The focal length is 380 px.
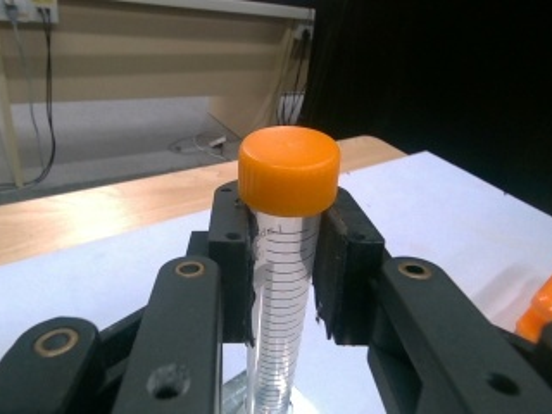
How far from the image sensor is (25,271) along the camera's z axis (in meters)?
0.247

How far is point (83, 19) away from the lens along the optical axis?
1.180 meters

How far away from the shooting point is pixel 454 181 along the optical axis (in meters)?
0.537

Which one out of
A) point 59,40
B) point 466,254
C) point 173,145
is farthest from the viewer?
point 173,145

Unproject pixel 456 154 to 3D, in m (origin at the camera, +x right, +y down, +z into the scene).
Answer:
(0.547, -0.161, 1.201)

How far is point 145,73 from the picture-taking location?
4.667 ft

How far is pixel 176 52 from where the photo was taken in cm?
145.0

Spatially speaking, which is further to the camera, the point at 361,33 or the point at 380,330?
the point at 361,33

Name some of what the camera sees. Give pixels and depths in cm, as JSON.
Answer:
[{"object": "orange cap", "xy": [287, 168], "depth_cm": 8.3}]

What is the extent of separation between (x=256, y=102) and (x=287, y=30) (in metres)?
0.381

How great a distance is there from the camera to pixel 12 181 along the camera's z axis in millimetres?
1365

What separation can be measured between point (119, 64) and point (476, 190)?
127.9 cm

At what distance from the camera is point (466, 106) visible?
1159mm

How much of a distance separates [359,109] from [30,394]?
1515 millimetres

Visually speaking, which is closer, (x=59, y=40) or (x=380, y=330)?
(x=380, y=330)

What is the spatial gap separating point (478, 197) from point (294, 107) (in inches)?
54.49

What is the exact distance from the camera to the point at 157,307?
6.1cm

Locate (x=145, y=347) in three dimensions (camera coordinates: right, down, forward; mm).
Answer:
(-19, 20, 52)
